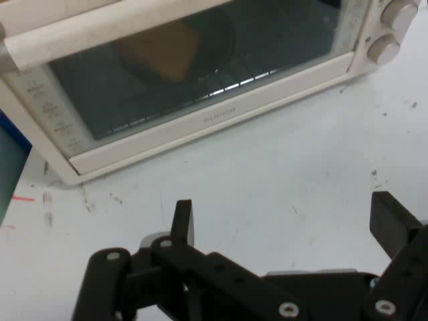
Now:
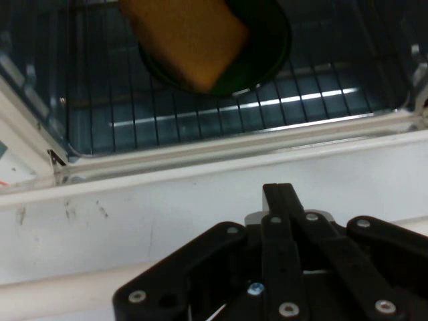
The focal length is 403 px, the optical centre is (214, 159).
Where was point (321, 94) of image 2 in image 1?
[268, 72]
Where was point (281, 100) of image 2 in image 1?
[238, 83]
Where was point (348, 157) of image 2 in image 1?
[300, 115]
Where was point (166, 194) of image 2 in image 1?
[165, 174]
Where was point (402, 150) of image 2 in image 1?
[339, 101]
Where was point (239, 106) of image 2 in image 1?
[207, 94]
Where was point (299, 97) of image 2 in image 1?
[252, 78]
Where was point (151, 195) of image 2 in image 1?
[153, 178]
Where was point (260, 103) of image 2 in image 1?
[223, 88]
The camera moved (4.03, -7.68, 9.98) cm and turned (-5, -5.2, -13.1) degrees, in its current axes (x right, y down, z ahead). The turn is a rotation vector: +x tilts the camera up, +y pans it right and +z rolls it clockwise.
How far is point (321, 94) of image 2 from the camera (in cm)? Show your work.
Same point in image 1: (268, 72)
Lens distortion: small
With the camera's turn undone = (268, 72) rotated by (5, 5.2, 13.1) degrees = (330, 52)
Parallax in y = 52 - 94 = -42 px
Pixels from centre = 52 - 159 = -107 px
Depth = (focal length × move down - pixels from centre × move ahead) / parallax = (403 × (-7.68) - (-107) × 9.98) / (-42) = (-3095.04 - (-1067.86)) / (-42) = -2027.18 / (-42) = 48.3 cm
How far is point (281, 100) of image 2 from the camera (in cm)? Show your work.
Same point in image 1: (238, 83)
Lens distortion: small
With the camera's turn undone = (238, 83) rotated by (5, 5.2, 13.1) degrees = (297, 57)
Parallax in y = 57 - 100 = -43 px
Pixels from centre = 57 - 159 = -102 px
Depth = (focal length × move down - pixels from centre × move ahead) / parallax = (403 × (-7.68) - (-102) × 9.98) / (-43) = (-3095.04 - (-1017.96)) / (-43) = -2077.08 / (-43) = 48.3 cm
